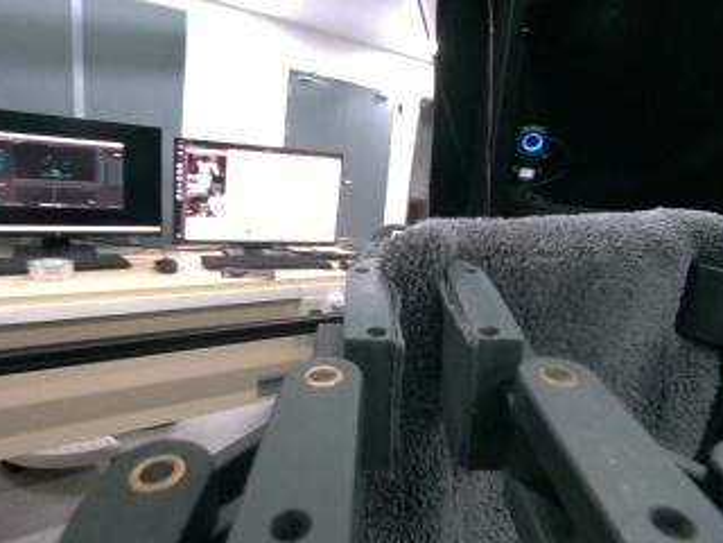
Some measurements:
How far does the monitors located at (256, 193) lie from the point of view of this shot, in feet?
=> ~5.8 feet
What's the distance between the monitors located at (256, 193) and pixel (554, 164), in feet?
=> ~3.3 feet
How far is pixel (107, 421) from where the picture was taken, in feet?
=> ~4.4 feet
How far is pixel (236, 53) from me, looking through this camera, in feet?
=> ~14.0 feet
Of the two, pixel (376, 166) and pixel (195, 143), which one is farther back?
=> Pixel (376, 166)
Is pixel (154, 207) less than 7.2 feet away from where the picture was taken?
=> Yes
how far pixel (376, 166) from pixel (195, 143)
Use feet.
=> ~13.1 feet
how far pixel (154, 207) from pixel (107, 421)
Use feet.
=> ~2.3 feet
